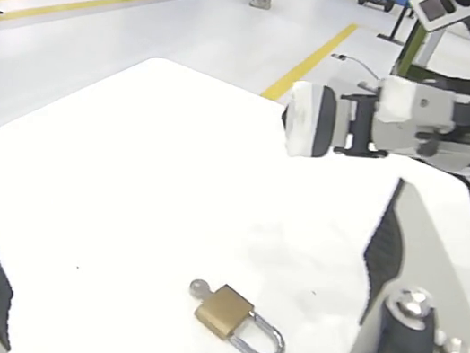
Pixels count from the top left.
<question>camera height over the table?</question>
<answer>It's 29.3 cm up.</answer>
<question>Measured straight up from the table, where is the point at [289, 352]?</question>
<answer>Its height is 0.0 cm.</answer>
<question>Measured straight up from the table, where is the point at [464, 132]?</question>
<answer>It's 20.5 cm up.</answer>
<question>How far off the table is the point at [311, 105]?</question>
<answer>It's 19.2 cm up.</answer>
